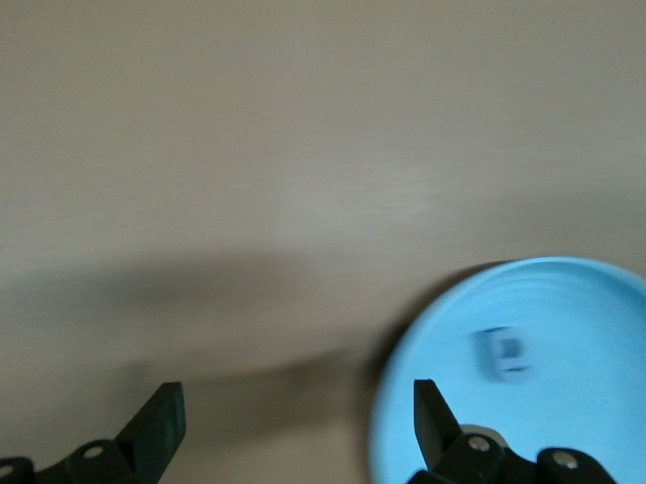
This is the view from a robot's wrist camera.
**How far ahead along the tool axis is the blue plate located at x=564, y=344 from the TCP?
(A) 3.7 inches (B) 2.6 inches (C) 5.2 inches**
(B)

**Say whether the arm needs to shift left or right to align with the blue plate located at x=564, y=344.
(A) left (B) right**
(B)

**how far the small pale-blue letter located at x=503, y=356 from gripper fingers
(A) 10.4 inches (B) 5.1 inches (C) 2.5 inches (D) 21.4 inches**
(B)

